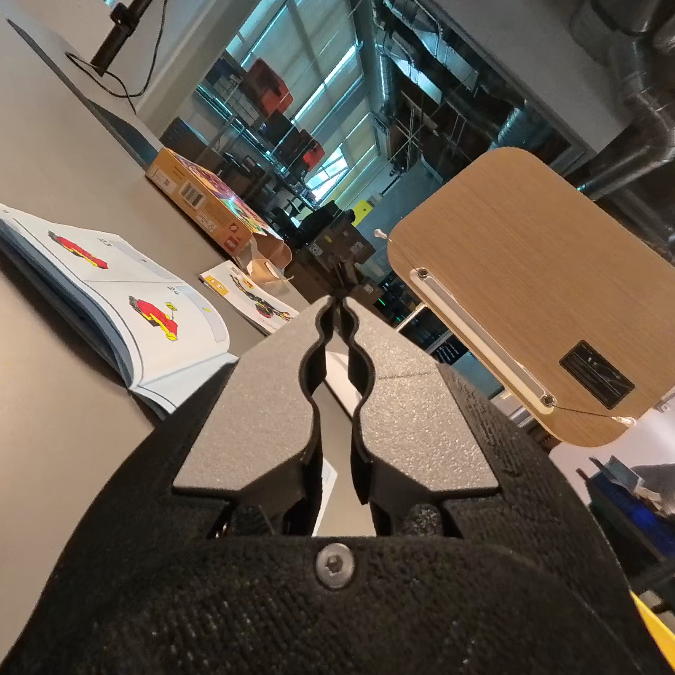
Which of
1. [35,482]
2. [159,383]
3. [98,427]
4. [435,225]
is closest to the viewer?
[35,482]

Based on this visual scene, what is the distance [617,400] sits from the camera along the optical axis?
14.40 inches

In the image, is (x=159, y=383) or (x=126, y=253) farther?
(x=126, y=253)

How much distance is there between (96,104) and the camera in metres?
0.496

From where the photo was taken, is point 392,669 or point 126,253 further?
point 126,253

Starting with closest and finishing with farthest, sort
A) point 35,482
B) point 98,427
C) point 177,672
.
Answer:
point 177,672, point 35,482, point 98,427

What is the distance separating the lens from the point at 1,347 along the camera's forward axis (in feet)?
0.486

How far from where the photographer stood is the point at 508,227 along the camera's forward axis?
41.7 centimetres

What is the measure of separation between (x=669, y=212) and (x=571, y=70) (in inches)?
60.66

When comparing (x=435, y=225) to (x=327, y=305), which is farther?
(x=435, y=225)

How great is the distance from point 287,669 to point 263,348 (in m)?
0.073

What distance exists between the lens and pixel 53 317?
0.588 feet

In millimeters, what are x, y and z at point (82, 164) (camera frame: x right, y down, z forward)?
(-248, -169, 327)

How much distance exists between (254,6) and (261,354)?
12.948 ft

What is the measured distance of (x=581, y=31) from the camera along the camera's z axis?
84.65 inches

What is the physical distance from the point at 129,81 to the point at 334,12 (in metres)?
2.877

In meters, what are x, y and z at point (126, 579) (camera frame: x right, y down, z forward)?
(-0.032, 0.037, 0.053)

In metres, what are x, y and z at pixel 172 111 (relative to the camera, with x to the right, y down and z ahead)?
(-1.492, -2.045, 3.014)

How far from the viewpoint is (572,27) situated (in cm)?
216.7

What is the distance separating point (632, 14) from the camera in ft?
6.182

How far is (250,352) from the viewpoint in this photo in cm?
10.2

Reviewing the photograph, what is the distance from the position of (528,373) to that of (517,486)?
0.342m

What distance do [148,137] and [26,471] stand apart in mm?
649
